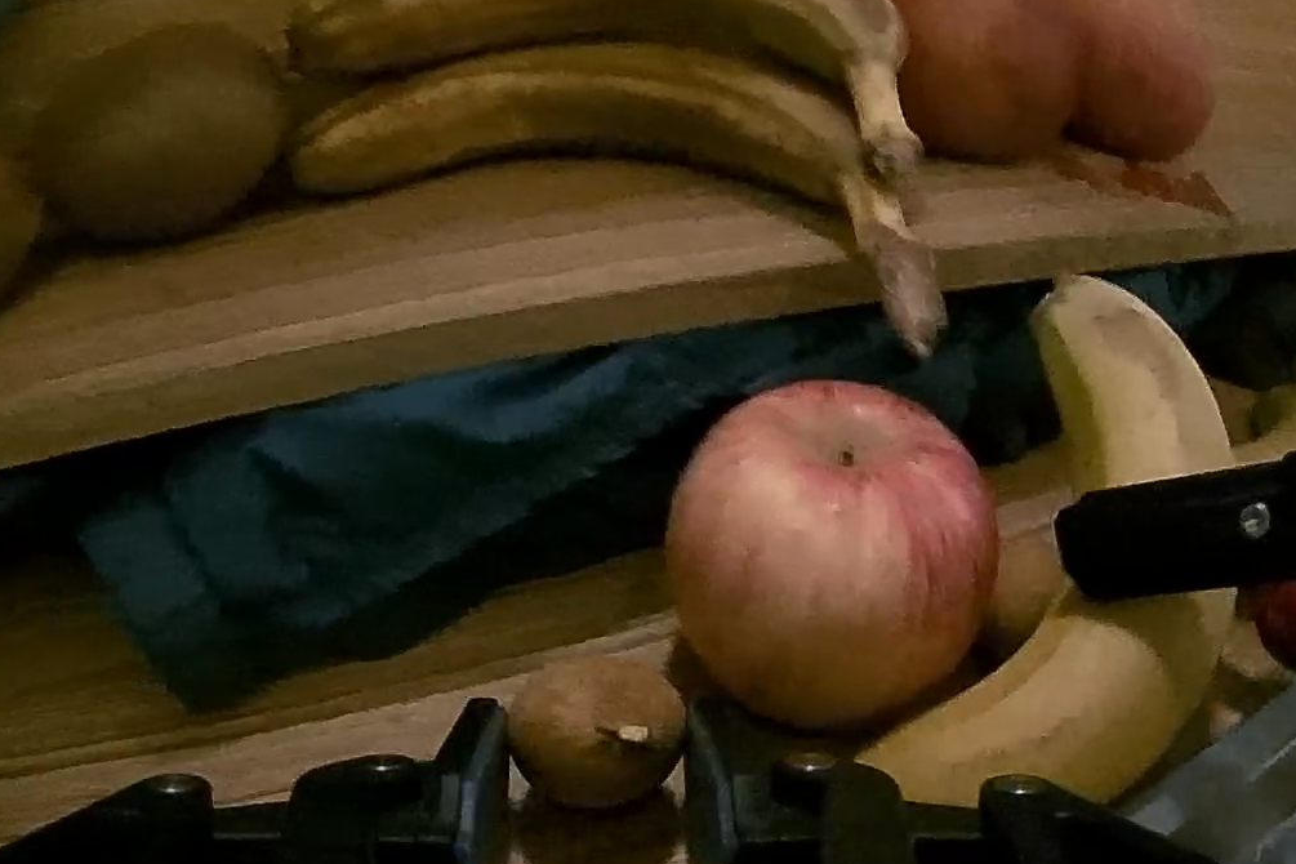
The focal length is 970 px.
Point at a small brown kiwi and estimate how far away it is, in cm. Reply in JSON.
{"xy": [596, 748], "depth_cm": 14.2}
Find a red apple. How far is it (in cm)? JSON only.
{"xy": [832, 552], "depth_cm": 14.9}
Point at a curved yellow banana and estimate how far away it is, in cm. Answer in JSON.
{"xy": [1156, 650], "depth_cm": 14.5}
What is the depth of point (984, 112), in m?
0.228
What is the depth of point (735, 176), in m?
0.227
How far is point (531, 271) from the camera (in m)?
0.191
